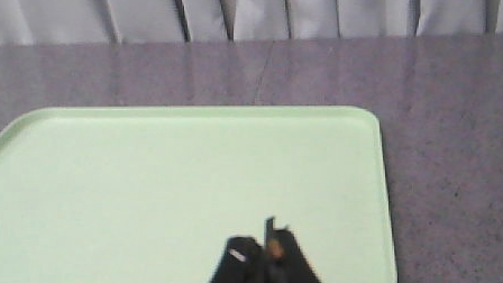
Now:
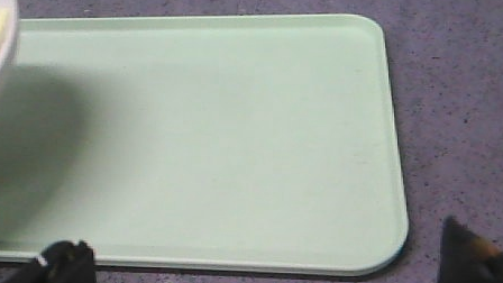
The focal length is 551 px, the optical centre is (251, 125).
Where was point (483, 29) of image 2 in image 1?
[470, 120]
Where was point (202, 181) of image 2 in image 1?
[221, 241]
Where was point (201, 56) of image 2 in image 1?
[221, 139]
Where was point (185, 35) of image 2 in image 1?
[207, 122]
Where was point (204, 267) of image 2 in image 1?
out of view
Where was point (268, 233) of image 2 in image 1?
out of view
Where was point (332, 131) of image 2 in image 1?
[337, 201]
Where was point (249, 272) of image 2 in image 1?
out of view
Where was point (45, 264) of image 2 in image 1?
on the gripper
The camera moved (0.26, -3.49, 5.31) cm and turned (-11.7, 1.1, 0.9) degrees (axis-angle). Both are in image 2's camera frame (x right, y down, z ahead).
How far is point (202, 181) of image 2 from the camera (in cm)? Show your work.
Match in image 1: (221, 241)
Lens distortion: small
With the camera's turn undone = (221, 241) rotated by (11.7, -1.1, -0.9) degrees = (212, 127)
Disparity in y = 127 − 181 = -54 px
Pixels from centre = 127 − 125 = 2 px
Depth = (focal length × move down − pixels from centre × move ahead) / disparity = (551 × (-3.49) − 2 × 5.31) / (-54) = (-1922.99 − 10.62) / (-54) = -1933.61 / (-54) = 35.8 cm
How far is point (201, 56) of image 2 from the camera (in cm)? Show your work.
Match in image 1: (221, 139)
Lens distortion: small
With the camera's turn undone = (221, 139) rotated by (11.7, -1.1, -0.9) degrees = (209, 26)
Disparity in y = 26 − 56 = -30 px
Pixels from centre = 26 − 125 = -99 px
Depth = (focal length × move down − pixels from centre × move ahead) / disparity = (551 × (-3.49) − (-99) × 5.31) / (-30) = (-1922.99 − (-525.69)) / (-30) = -1397.3 / (-30) = 46.6 cm
